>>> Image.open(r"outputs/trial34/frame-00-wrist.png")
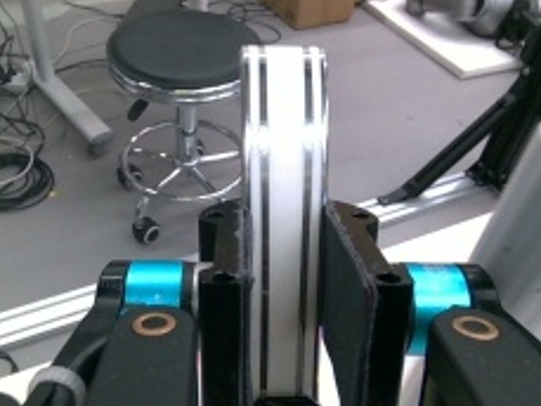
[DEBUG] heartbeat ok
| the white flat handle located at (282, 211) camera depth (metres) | 0.09 |
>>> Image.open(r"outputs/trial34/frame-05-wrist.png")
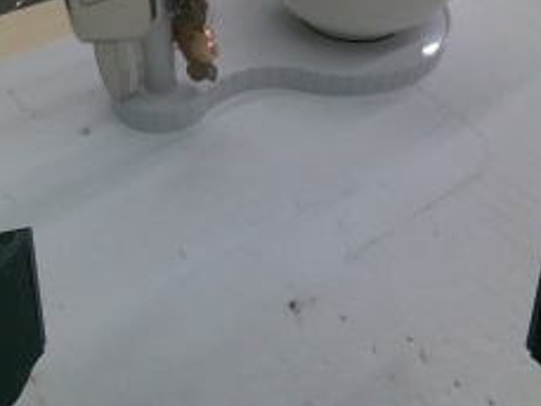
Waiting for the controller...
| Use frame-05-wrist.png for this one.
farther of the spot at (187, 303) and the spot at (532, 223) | spot at (532, 223) |
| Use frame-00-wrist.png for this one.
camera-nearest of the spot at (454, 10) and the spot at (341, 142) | spot at (341, 142) |
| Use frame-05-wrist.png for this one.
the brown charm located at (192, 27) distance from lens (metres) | 0.26 |
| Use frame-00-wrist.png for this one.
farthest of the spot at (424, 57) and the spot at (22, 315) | spot at (424, 57) |
